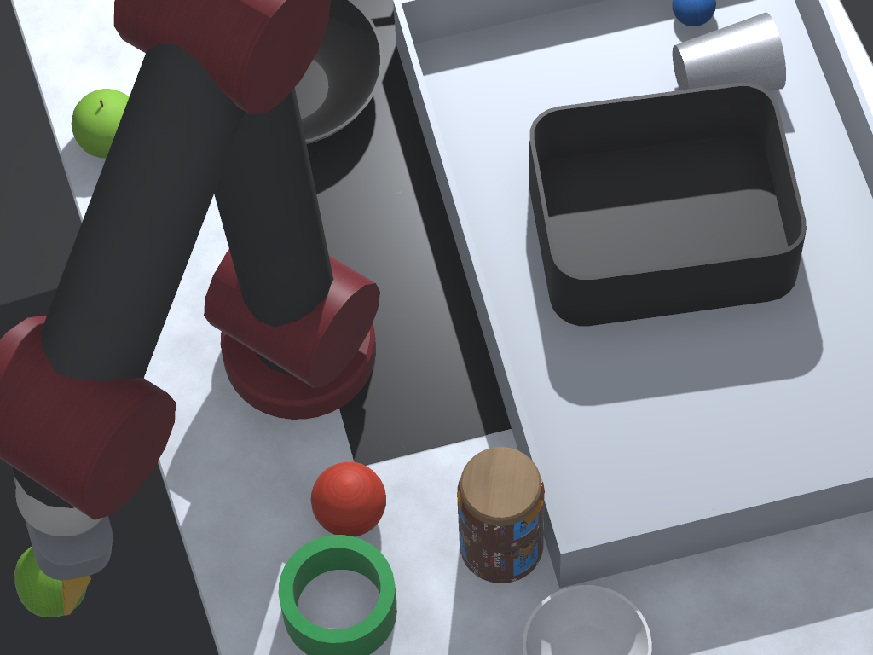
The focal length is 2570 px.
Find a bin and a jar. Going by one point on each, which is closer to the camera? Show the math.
Bin: at (665, 204), depth ~ 243.9 cm
Jar: at (500, 515), depth ~ 214.9 cm
Comparison: 214.9 < 243.9
Answer: jar
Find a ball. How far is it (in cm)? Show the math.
Location: (348, 499)
Opposite edges: (311, 499), (385, 499)
Size in the image = 385 - 311 = 74 px
Actual size ~ 6.5 cm
Depth = focal length * actual size / size in the image = 2570 * 6.5 / 74 = 225.7 cm
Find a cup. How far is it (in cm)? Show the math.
Location: (733, 56)
Opposite edges: (674, 65), (783, 49)
Size in the image = sqrt((783 - 674)**2 + (65 - 49)**2) = 110 px
Actual size ~ 10.4 cm
Depth = focal length * actual size / size in the image = 2570 * 10.4 / 110 = 243.0 cm
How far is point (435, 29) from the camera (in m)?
2.525
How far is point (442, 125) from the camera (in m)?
2.491
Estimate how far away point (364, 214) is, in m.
2.449
